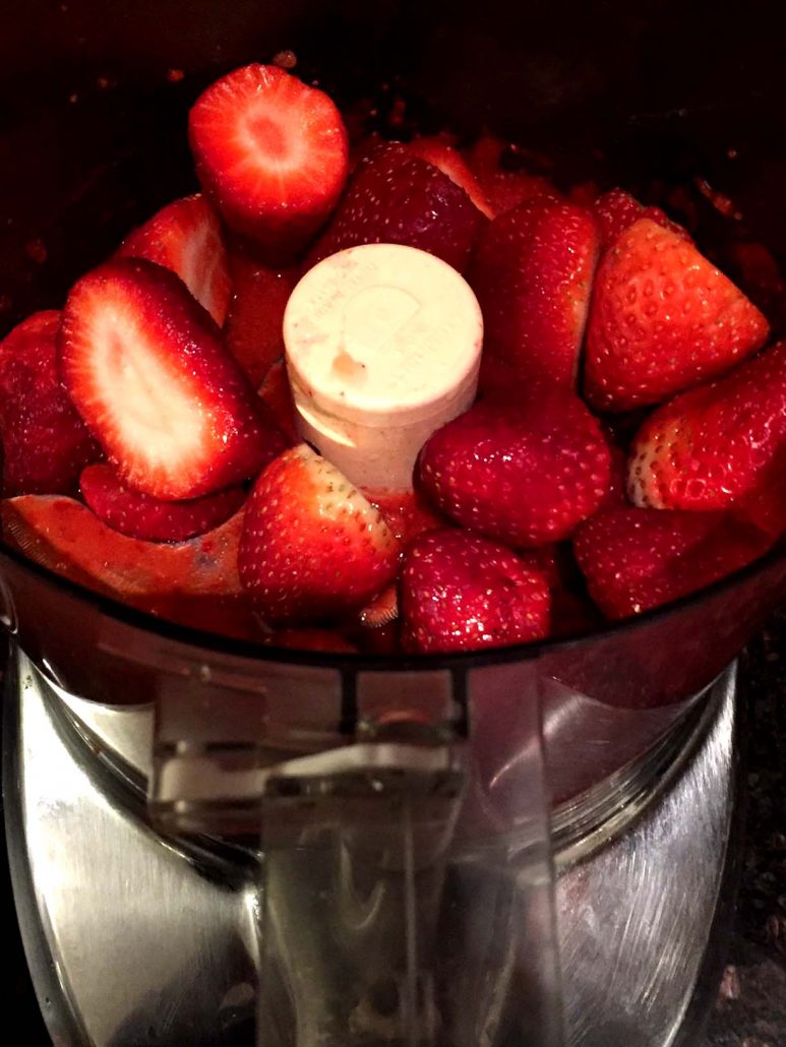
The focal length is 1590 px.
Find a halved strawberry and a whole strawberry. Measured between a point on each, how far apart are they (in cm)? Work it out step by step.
Halved strawberry: pixel (161, 384), depth ≈ 28.8 cm
Whole strawberry: pixel (659, 555), depth ≈ 27.4 cm
Difference across the image ≈ 9.3 cm
Depth difference = 28.8 - 27.4 = 1.4 cm
Distance = √(difference across the image² + depth difference²) = √(9.3² + 1.4²) = 9.4 cm
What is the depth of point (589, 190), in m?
0.342
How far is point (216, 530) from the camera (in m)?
0.298
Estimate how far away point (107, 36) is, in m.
0.310
